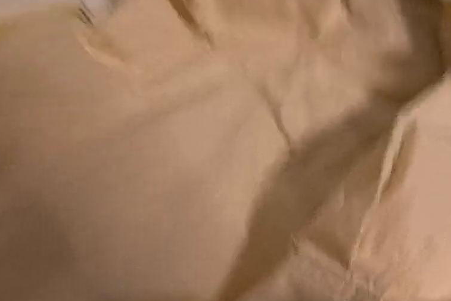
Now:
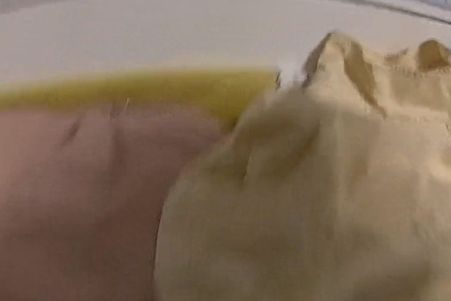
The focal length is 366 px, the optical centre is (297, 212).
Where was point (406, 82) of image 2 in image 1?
out of view
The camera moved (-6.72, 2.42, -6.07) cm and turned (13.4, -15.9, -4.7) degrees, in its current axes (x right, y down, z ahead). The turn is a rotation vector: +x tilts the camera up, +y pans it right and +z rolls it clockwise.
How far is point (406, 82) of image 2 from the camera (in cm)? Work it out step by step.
Match in image 1: out of view, so can't triangulate
Depth by eye ≈ 34.5 cm
